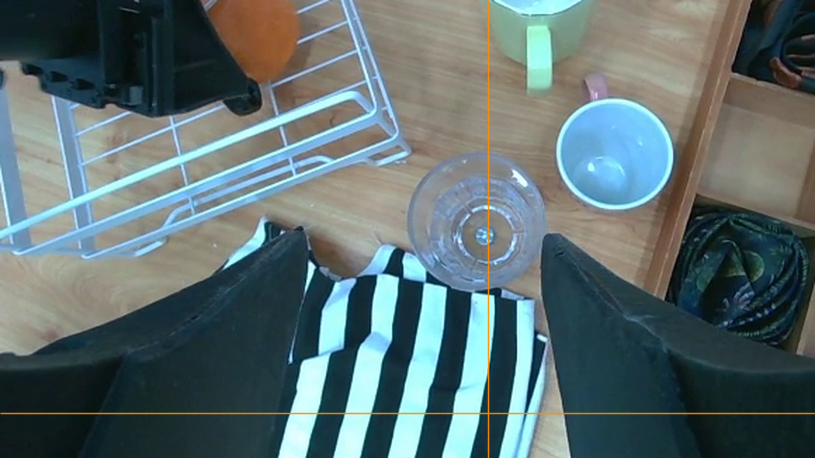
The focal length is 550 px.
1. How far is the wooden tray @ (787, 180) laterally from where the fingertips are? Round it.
Right by 10 inches.
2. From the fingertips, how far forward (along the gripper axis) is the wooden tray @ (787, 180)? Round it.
7 inches.
